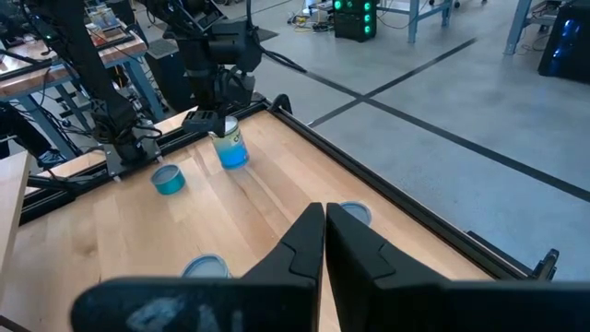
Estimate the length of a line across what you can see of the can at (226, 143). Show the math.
Real size ≈ 6.3 cm
Opposite edges: (215, 148), (243, 138)
Size in pixels = √((243 - 215)² + (148 - 138)²) = 30 px
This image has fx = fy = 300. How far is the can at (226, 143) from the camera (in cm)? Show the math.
Depth = focal length × real size / size in pixels = 300 × 6.3 / 30 = 63.0 cm
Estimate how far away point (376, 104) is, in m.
2.432
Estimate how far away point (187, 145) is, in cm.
78.4
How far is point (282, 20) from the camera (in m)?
4.797
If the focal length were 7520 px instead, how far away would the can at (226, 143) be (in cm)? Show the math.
Depth = focal length × real size / size in pixels = 7520 × 6.3 / 30 = 1579.2 cm
